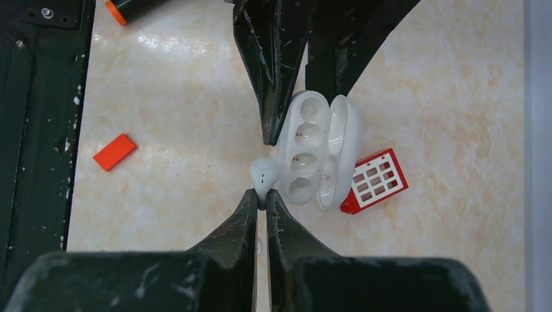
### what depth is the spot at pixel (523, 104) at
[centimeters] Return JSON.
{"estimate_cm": 51.5}

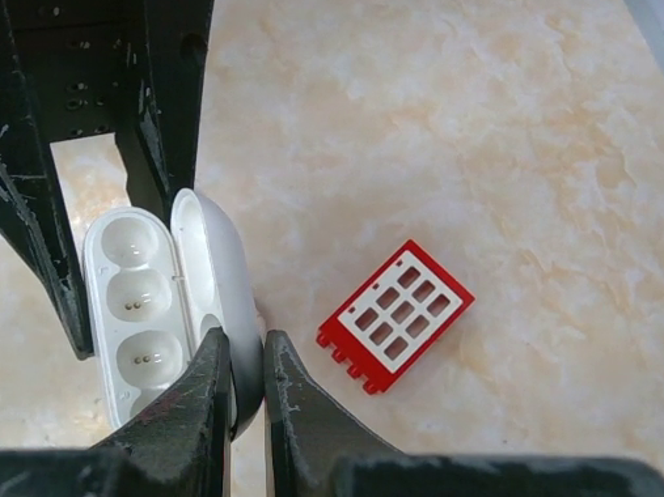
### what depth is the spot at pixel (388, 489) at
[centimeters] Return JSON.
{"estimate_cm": 3.3}

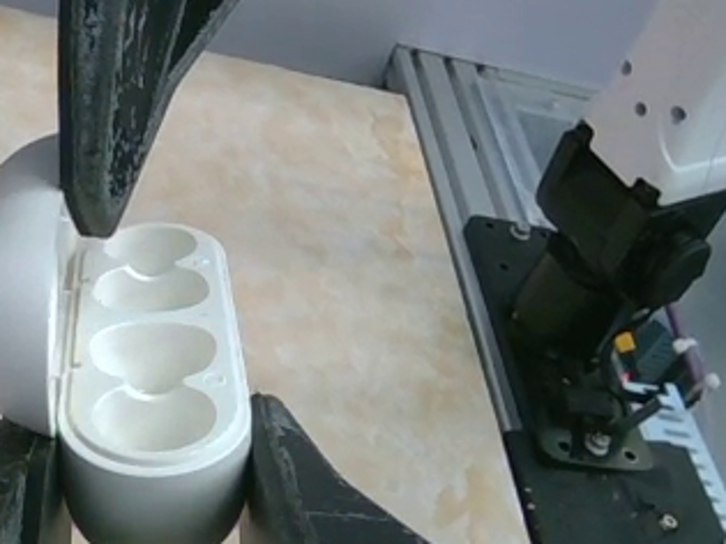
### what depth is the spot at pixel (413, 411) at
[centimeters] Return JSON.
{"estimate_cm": 56.5}

